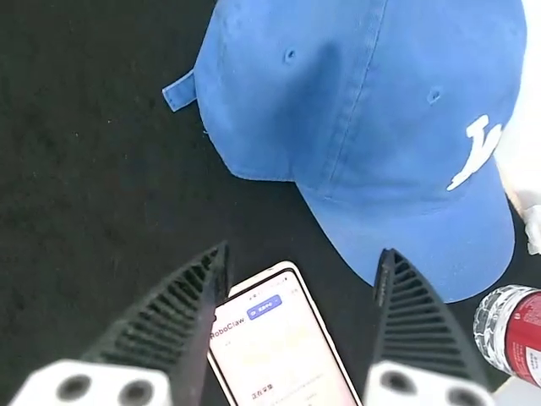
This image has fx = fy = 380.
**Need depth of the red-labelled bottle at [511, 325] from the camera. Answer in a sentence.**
It's roughly 9.5 inches from the lens.

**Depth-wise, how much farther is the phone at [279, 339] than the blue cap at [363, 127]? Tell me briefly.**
2.4 inches more distance.

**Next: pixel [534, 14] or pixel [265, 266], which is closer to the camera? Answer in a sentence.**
It looks like pixel [265, 266] is nearer.

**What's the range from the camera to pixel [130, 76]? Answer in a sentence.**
Its depth is about 9.2 inches.

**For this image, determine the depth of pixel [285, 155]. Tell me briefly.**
Approximately 8.2 inches.

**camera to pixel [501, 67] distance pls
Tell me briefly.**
6.9 inches, roughly.

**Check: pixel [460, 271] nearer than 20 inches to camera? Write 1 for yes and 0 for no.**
1

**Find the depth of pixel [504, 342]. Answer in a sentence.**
The depth is 9.5 inches.

